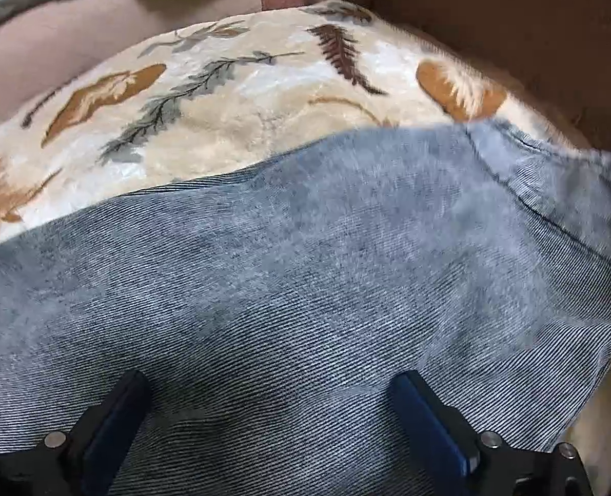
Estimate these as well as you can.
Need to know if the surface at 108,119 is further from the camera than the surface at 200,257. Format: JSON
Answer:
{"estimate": true}
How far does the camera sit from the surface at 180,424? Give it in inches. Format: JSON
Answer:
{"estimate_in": 3.5}
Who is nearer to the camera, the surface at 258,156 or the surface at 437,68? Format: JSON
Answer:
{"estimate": "surface at 258,156"}
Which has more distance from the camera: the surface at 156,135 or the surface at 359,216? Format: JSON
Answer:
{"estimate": "surface at 156,135"}
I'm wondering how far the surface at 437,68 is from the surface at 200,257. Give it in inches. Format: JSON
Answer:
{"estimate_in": 13.2}
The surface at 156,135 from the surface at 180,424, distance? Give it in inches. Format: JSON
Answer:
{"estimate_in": 7.4}
